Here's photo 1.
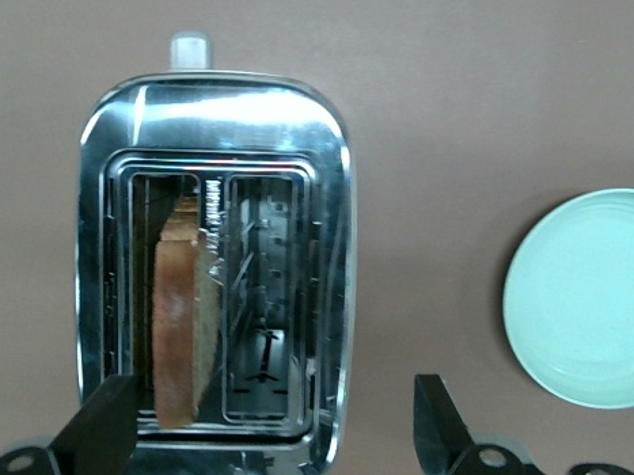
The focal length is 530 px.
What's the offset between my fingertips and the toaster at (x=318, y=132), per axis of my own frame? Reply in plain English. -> My fingers reach the toaster at (x=318, y=132) once I move 1.5 centimetres right, 8.3 centimetres up and 12.5 centimetres forward.
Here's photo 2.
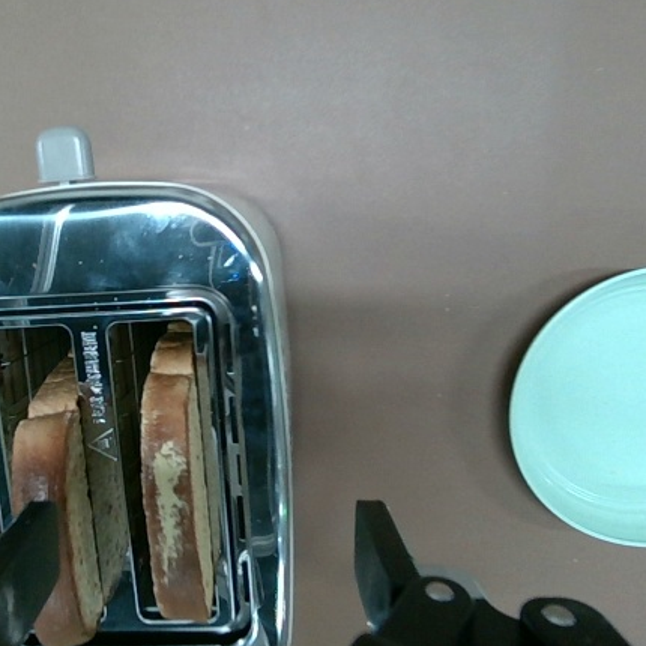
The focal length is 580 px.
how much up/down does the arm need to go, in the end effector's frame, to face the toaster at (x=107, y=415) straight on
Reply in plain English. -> The TCP, moving up or down in the tool frame to center on the toaster at (x=107, y=415), needs to go 0.6 centimetres up.
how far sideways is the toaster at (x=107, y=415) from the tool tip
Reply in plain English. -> I need to move sideways to line up with the toaster at (x=107, y=415), and the move is 4.8 centimetres left.
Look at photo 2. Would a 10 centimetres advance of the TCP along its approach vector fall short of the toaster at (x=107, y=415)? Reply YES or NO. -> NO
